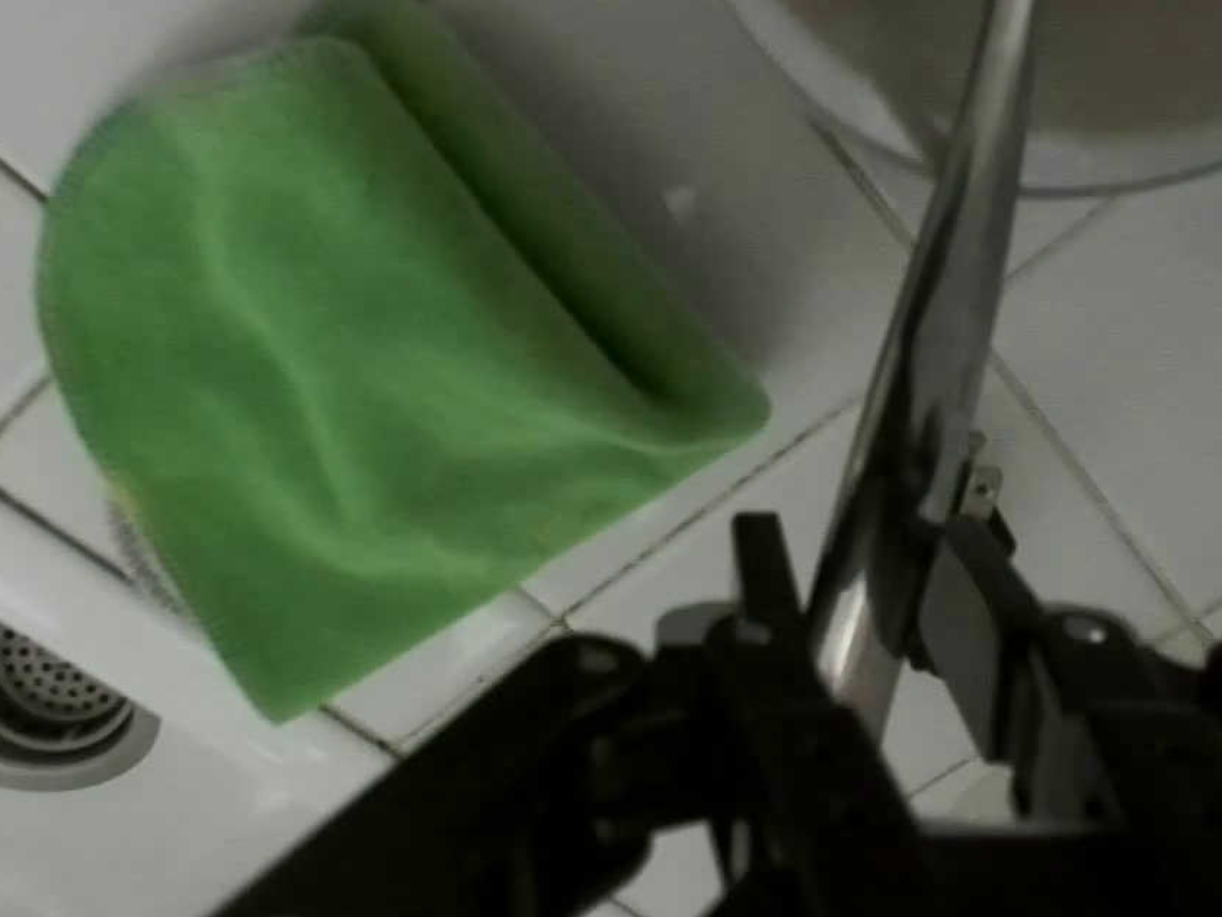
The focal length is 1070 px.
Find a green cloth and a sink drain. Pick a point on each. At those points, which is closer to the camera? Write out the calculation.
Green cloth: at (392, 371), depth ≈ 18.0 cm
Sink drain: at (3, 709), depth ≈ 49.0 cm
Compare the depths: 18.0 < 49.0
Closer to the camera: green cloth
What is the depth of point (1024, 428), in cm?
23.3
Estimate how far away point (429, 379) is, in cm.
17.9
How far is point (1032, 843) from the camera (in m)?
0.095
